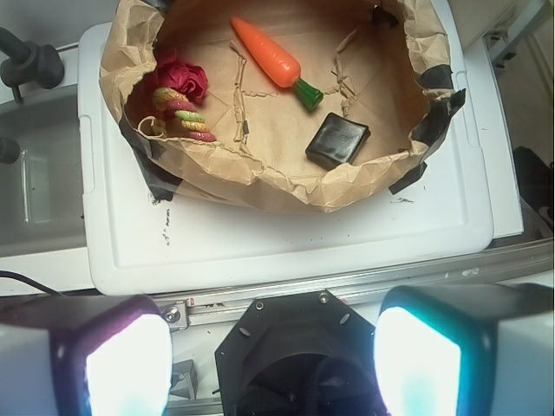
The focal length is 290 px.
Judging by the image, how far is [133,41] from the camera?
0.635 feet

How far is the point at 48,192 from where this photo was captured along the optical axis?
35.1 centimetres

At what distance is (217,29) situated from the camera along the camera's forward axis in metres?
0.293

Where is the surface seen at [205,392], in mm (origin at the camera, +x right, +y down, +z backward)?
(-57, 178, -275)

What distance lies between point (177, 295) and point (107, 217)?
4.22 inches

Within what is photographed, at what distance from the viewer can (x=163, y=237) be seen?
0.286 m

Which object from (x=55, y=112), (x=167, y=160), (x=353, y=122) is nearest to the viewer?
(x=167, y=160)

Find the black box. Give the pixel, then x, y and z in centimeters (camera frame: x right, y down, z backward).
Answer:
(338,139), at (7.0, -6.7, -26.6)

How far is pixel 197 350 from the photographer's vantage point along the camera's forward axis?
0.912 feet

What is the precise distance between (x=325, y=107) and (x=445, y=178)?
14.2 cm

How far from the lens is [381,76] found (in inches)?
11.42

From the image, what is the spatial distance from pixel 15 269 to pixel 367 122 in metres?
0.416

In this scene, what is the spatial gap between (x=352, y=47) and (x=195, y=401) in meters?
0.391

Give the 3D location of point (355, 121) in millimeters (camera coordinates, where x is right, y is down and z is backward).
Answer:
(94, -93, -290)

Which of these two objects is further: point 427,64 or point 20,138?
point 20,138

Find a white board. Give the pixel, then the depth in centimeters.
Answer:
[260,243], 28.3 centimeters

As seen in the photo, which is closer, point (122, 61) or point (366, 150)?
point (122, 61)

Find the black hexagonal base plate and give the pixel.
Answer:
(299, 347)

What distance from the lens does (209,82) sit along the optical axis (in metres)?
0.293

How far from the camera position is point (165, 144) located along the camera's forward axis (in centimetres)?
16.2
